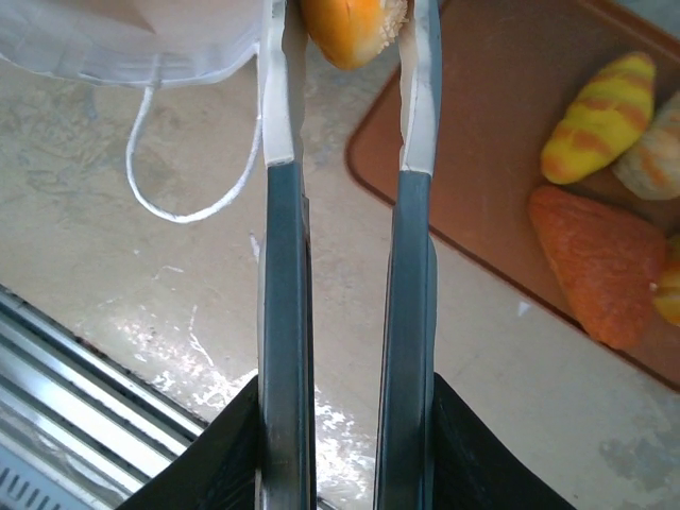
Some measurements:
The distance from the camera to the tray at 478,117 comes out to 37.5 cm.
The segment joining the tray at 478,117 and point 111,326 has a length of 38.2 cm.
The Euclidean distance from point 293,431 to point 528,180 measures 35.7 cm.
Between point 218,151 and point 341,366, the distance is 22.4 cm.
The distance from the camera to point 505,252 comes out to 36.7 cm.
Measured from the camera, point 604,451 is 35.6 cm away.
